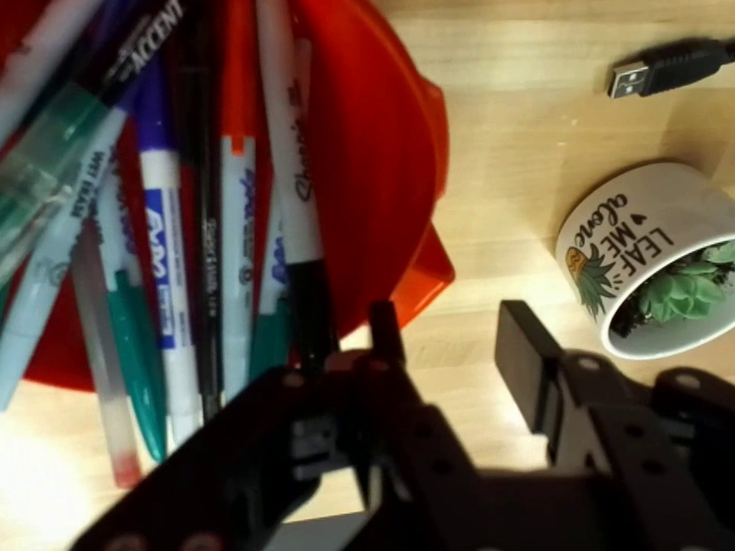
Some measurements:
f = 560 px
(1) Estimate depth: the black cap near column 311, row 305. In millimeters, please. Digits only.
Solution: 149
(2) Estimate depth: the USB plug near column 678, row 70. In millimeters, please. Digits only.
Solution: 217
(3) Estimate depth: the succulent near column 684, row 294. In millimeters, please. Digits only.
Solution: 246
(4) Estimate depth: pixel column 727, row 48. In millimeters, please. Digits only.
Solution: 220
